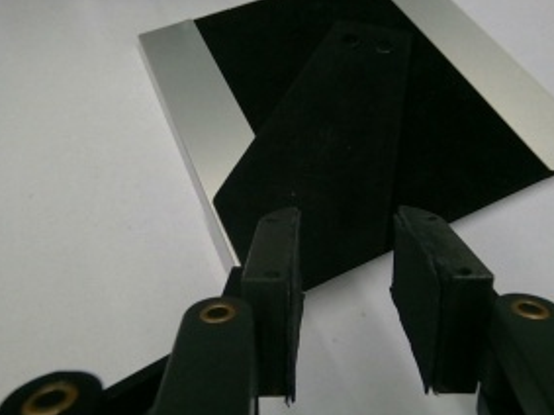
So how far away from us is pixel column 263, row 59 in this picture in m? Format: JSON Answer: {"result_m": 0.206}
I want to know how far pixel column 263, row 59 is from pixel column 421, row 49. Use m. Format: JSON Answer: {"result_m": 0.077}
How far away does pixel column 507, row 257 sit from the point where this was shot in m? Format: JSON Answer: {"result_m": 0.150}
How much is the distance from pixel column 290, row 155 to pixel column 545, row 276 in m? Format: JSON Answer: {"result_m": 0.106}
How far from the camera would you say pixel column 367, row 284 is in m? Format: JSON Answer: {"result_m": 0.150}
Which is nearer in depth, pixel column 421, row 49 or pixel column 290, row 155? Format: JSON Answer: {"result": "pixel column 290, row 155"}
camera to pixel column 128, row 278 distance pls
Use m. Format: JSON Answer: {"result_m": 0.159}
